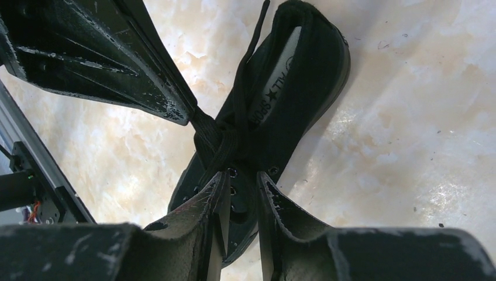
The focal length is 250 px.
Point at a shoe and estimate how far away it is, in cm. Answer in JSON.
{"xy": [293, 74], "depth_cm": 14.1}
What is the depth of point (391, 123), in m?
0.17
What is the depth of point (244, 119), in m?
0.17
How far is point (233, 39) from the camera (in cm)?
23.1
